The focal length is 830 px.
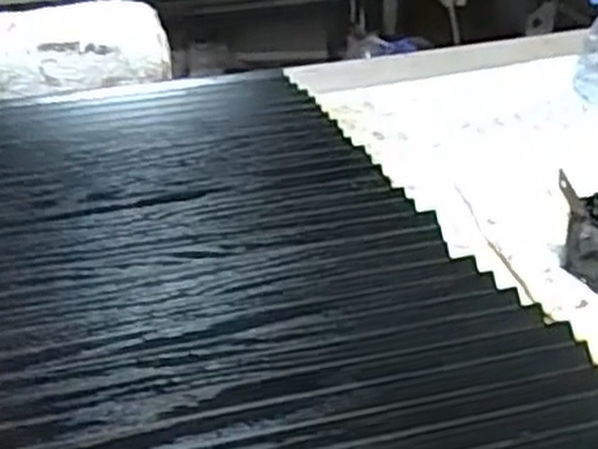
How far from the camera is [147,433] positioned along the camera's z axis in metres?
0.476

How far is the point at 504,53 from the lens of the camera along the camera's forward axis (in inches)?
43.14

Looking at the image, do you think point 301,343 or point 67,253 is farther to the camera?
point 67,253

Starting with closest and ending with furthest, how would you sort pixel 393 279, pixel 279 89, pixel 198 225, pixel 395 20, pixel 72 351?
pixel 72 351 < pixel 393 279 < pixel 198 225 < pixel 279 89 < pixel 395 20

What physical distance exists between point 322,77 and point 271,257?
1.480 ft

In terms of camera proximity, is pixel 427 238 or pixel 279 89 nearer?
pixel 427 238

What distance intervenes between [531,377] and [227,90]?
1.604 feet

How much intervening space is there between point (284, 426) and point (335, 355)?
6.9 cm

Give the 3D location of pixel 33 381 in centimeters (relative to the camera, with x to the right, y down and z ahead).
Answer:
(-16.9, 10.0, 51.6)

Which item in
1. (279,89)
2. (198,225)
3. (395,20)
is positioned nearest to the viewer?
(198,225)

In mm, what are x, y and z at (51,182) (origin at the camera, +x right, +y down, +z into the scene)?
(-223, -38, 735)

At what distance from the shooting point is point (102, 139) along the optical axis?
0.808m

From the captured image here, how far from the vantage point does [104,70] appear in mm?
917

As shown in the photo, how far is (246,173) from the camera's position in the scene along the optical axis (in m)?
0.737

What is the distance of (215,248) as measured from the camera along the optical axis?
642 mm

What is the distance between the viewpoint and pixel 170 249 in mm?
641

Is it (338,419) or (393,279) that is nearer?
(338,419)

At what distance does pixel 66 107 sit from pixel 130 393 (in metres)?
0.442

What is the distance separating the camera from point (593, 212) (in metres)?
0.664

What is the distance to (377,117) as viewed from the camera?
0.935 meters

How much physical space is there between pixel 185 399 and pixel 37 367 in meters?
0.104

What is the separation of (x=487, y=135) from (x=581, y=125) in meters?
0.097

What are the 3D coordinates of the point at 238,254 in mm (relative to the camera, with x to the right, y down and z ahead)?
(-46, 23, 634)
